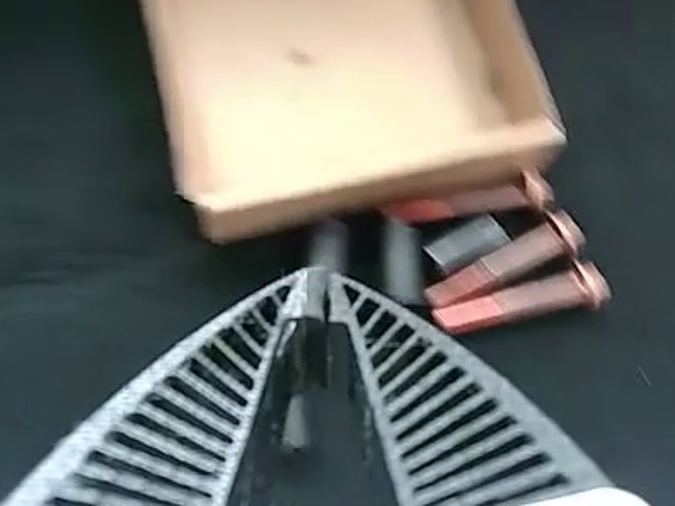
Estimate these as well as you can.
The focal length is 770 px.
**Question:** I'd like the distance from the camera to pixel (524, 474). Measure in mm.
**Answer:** 87 mm

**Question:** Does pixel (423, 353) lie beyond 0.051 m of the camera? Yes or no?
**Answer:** yes

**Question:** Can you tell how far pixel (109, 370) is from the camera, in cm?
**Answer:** 31.4 cm

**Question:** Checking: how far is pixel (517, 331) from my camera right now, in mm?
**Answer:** 339 mm

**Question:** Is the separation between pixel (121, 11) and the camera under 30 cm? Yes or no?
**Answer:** no

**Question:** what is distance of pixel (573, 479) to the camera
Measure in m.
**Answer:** 0.085 m

